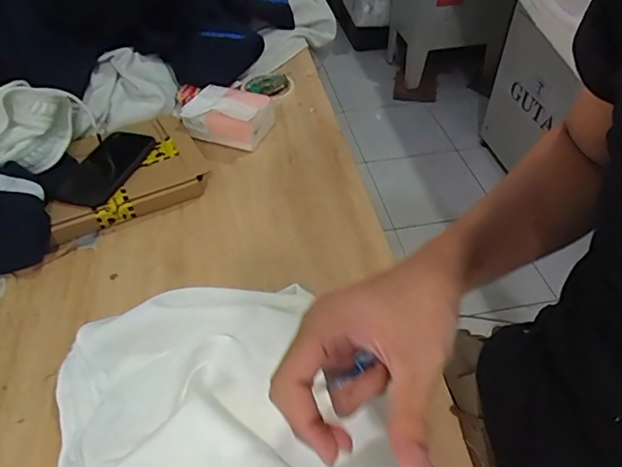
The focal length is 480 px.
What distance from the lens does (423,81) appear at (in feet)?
7.75

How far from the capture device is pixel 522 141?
1.71m

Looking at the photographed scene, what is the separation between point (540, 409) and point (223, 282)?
36.7 centimetres

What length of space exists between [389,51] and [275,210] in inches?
84.79

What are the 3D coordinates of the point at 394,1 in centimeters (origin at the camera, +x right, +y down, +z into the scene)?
(39.8, -111.1, 229.9)

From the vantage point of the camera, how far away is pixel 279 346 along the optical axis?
468mm

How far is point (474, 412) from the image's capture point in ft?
1.39

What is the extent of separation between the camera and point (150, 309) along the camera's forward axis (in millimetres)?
479

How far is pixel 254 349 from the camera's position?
1.540 feet

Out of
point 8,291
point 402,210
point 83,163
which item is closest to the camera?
point 8,291

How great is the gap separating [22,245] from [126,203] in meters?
0.13

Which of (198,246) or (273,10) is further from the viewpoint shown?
(273,10)

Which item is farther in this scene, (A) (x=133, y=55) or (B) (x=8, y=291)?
(A) (x=133, y=55)

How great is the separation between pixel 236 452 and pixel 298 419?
0.13 metres

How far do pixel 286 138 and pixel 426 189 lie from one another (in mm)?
1430

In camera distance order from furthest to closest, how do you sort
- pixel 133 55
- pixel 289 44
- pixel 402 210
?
1. pixel 402 210
2. pixel 289 44
3. pixel 133 55

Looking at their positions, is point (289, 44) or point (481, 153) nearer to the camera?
point (289, 44)

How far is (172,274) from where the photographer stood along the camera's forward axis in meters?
0.59

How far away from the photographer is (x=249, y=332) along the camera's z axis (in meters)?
0.48

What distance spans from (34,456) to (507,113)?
71.66 inches

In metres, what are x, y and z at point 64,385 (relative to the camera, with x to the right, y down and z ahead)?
(-0.239, 0.147, 0.465)

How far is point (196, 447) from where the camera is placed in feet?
1.24

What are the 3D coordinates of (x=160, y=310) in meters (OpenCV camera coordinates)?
(-0.149, 0.077, 0.478)
